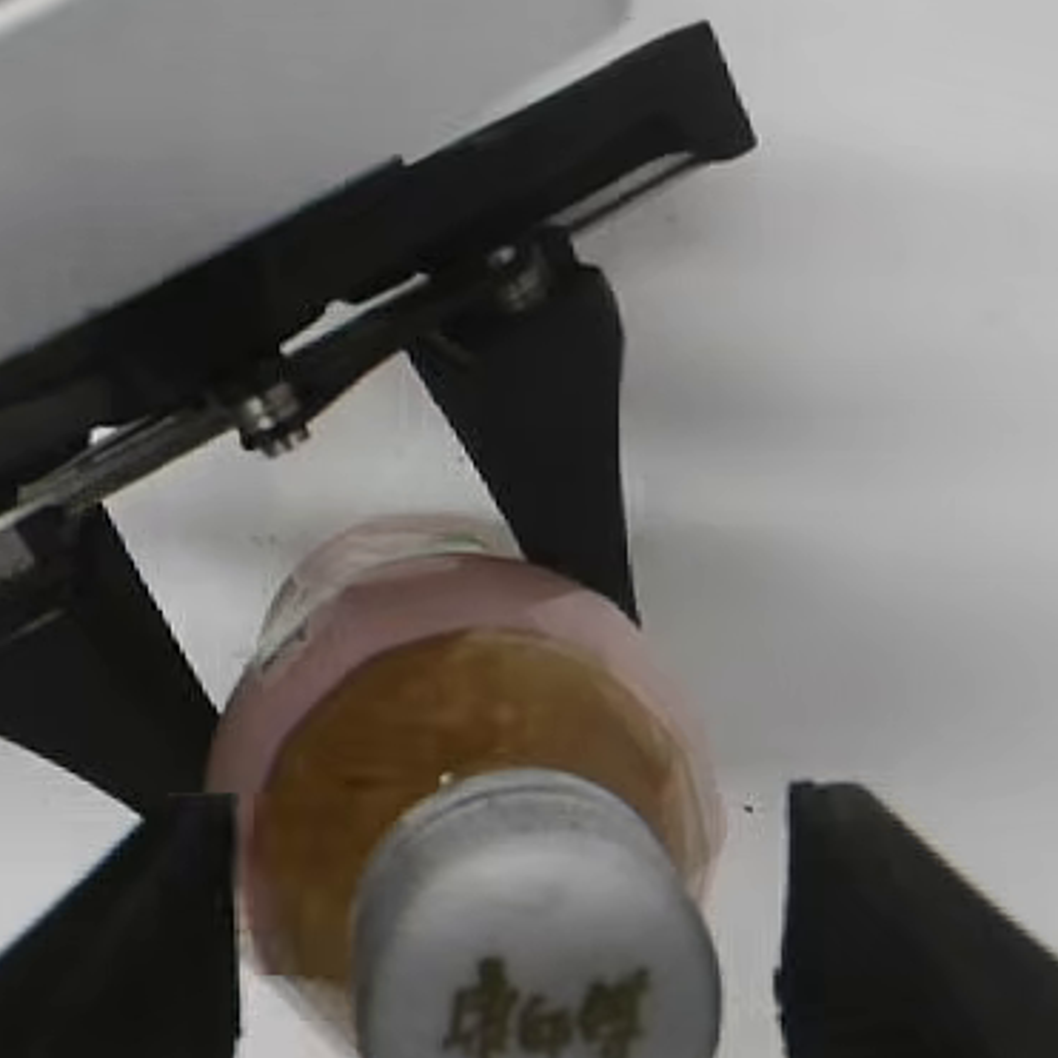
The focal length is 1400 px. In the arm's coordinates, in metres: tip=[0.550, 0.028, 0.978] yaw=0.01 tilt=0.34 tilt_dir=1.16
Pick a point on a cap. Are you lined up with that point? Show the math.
Cap: at (534, 976)
Going straight down, the gripper lands at: (521, 897)
Error right in the picture ≈ 0.000 m
Error up in the picture ≈ -0.005 m
Picture right, in the arm's axes = (cos(yaw), sin(yaw)) = (cos(0.01), sin(0.01)) = (1.000, 0.010)
Picture up, in the arm's axes = (-sin(yaw), cos(yaw)) = (-0.010, 1.000)
Move = error right * picture right + error up * picture up = 0.000 * (1.000, 0.010) + (-0.005) * (-0.010, 1.000) = (0.000, -0.005) m
Goal = tip + move = (0.550, 0.028) + (0.000, -0.005) = (0.550, 0.023) m
Distance to move = sqrt(0.000^2 + (-0.005)^2) = 0.005 m
Lined up (within 0.02 m)? 0.005 < 0.02, so yes
